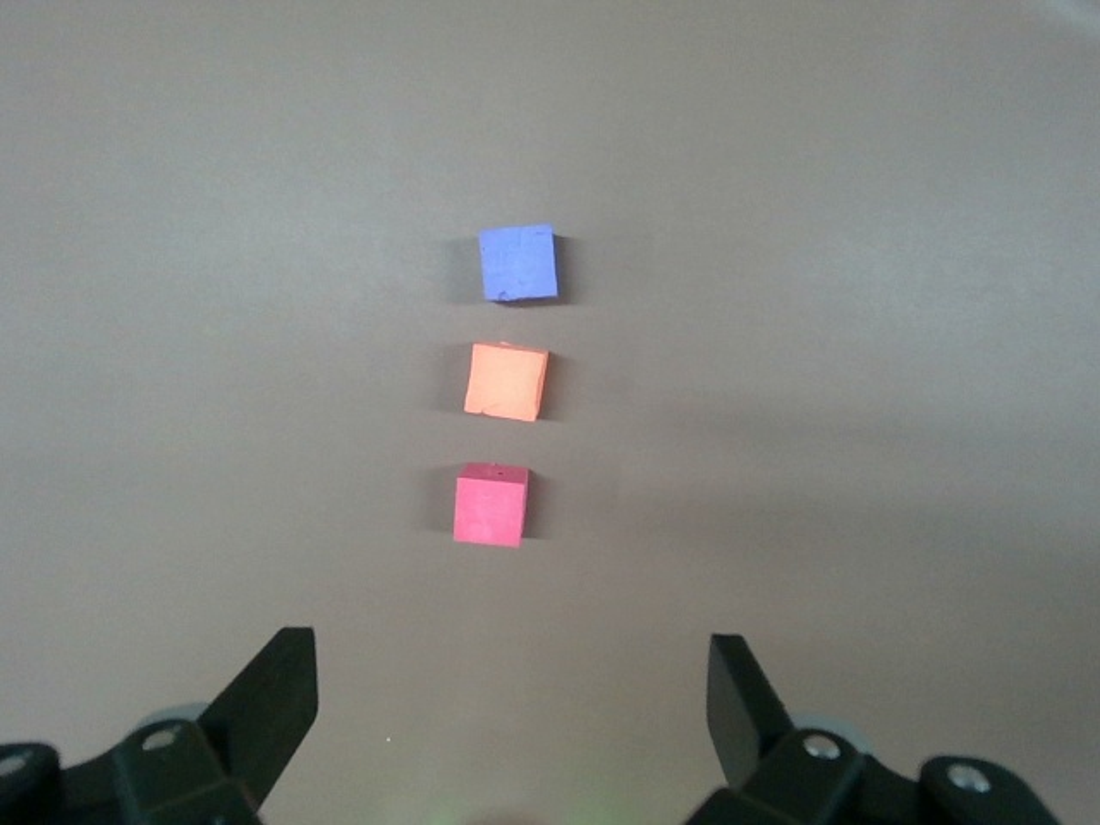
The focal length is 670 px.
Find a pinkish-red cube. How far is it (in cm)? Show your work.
Location: (490, 506)
Endpoints: (486, 545), (494, 465)
Apparent span = sqrt((494 - 486)^2 + (545 - 465)^2) = 80 px
Actual span: about 7.4 cm
Depth = focal length * actual span / apparent span = 670 * 7.4 / 80 = 62.0 cm
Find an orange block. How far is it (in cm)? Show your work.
Location: (507, 380)
Endpoints: (470, 375), (543, 386)
Apparent span = sqrt((543 - 470)^2 + (386 - 375)^2) = 74 px
Actual span: about 6.3 cm
Depth = focal length * actual span / apparent span = 670 * 6.3 / 74 = 57.0 cm
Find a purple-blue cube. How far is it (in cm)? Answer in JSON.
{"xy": [519, 262], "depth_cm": 56.0}
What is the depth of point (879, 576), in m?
0.654
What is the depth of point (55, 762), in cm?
10.1
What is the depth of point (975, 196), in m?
0.599
